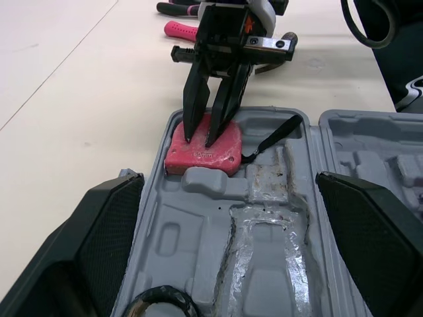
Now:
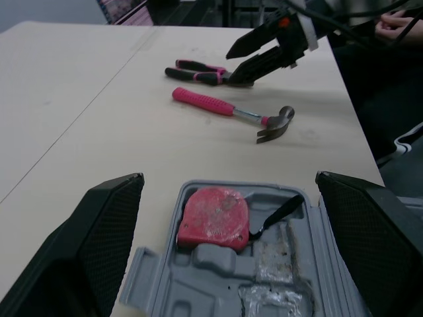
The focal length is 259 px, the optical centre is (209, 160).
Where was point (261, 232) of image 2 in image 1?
[255, 154]
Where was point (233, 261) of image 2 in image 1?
[224, 182]
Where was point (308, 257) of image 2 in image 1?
[304, 174]
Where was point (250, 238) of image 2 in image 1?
[242, 161]
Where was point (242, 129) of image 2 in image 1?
hidden
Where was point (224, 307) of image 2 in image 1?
[214, 226]
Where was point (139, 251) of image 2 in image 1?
[123, 174]
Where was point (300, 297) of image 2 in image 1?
[295, 215]
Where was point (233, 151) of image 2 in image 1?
hidden
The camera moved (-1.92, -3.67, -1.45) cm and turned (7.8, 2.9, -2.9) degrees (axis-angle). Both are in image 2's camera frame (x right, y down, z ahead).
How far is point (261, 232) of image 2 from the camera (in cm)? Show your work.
Same point in image 1: (255, 154)
Lens distortion: small
Without the rotation = (255, 154) rotated by (-7.8, -2.9, 2.9) degrees = (241, 191)
Shift in y = 191 - 232 = -41 px
Pixels from centre = 191 - 160 = 31 px
Depth = (focal length × move down - pixels from centre × move ahead) / shift = (259 × (-3.67) - 31 × (-1.45)) / (-41) = (-950.53 - (-44.95)) / (-41) = -905.58 / (-41) = 22.1 cm
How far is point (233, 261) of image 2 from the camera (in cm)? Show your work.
Same point in image 1: (224, 182)
Lens distortion: small
Without the rotation = (224, 182) rotated by (-7.8, -2.9, 2.9) degrees = (209, 219)
Shift in y = 219 - 261 = -42 px
Pixels from centre = 219 - 160 = 59 px
Depth = (focal length × move down - pixels from centre × move ahead) / shift = (259 × (-3.67) - 59 × (-1.45)) / (-42) = (-950.53 - (-85.55)) / (-42) = -864.98 / (-42) = 20.6 cm
